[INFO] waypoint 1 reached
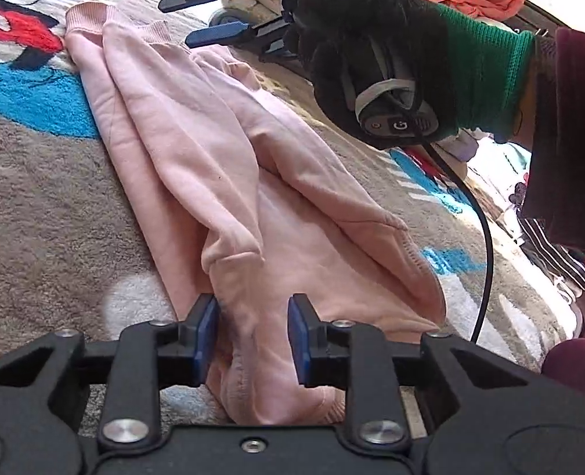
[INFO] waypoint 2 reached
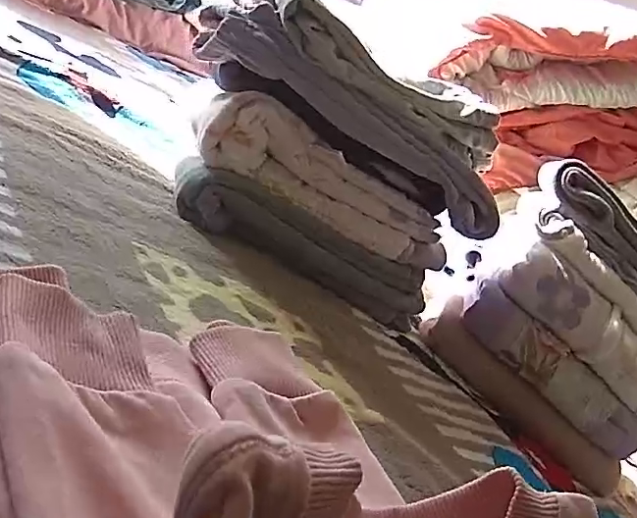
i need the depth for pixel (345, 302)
0.621 metres.
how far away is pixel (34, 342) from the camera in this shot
0.239 metres.
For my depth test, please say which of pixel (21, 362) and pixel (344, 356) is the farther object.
Pixel (344, 356).
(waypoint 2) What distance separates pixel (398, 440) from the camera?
0.436 metres.
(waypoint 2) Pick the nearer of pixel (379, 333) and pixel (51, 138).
Pixel (51, 138).
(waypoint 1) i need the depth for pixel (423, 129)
0.244 metres.
